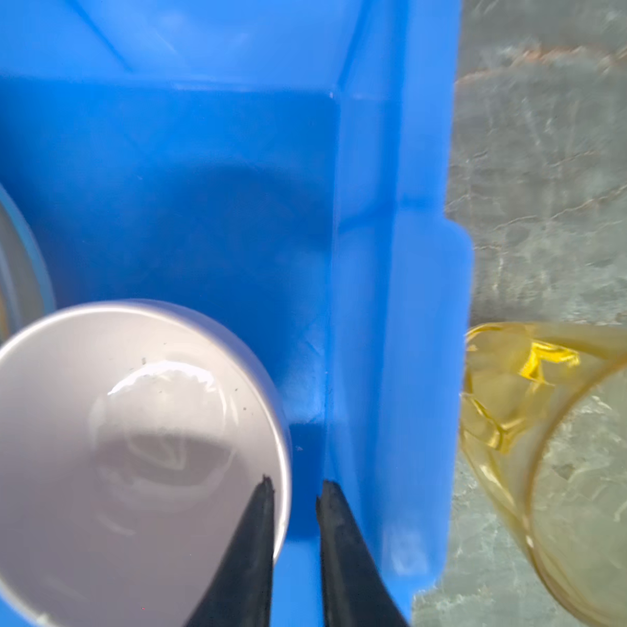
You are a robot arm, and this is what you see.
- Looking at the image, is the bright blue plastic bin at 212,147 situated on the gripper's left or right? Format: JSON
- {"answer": "left"}
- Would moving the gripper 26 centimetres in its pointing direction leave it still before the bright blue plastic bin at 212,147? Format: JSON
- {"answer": false}
